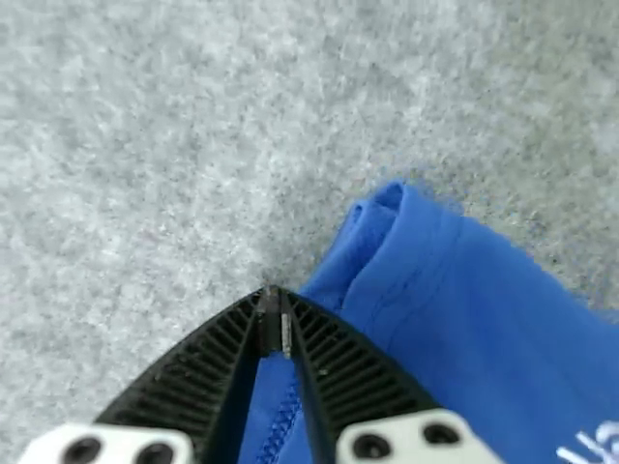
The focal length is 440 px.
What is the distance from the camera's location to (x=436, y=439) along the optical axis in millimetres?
77

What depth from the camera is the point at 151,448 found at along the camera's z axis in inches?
2.84

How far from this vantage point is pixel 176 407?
8.4 cm

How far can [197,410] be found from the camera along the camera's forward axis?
8.4 cm

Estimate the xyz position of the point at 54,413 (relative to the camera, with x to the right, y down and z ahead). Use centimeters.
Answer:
(-9.2, 7.1, 16.8)

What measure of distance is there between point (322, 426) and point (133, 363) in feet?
0.346

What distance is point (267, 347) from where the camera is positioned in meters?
0.120

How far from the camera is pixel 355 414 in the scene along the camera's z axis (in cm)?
8.2

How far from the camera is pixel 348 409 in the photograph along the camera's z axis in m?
0.083

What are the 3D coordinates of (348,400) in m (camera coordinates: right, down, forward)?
(0.010, 0.034, 0.086)

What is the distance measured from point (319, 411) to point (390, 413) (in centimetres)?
1.3

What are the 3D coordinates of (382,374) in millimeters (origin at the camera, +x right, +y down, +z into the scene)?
(18, 31, 93)

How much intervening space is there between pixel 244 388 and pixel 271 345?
0.017 m

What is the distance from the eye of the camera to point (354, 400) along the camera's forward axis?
0.283 ft

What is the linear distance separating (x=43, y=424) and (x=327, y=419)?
0.462 feet

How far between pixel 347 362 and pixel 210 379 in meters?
0.030

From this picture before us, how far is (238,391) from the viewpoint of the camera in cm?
9.8
